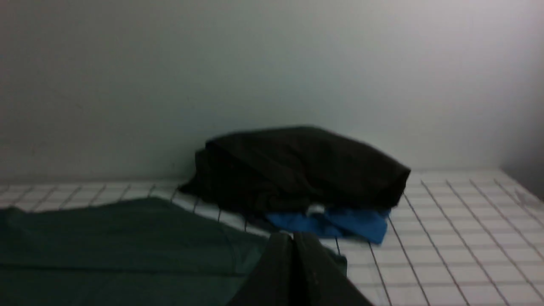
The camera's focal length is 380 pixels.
How far away does point column 173, row 98 sit from the point where this was shot in inches? Round it.
26 inches
Tell me the distance from the camera to point column 284, row 277. In inches, please. Round it.
3 inches
what is distance of point column 335, row 73 to the camera
In inches, please. Round it.
26 inches
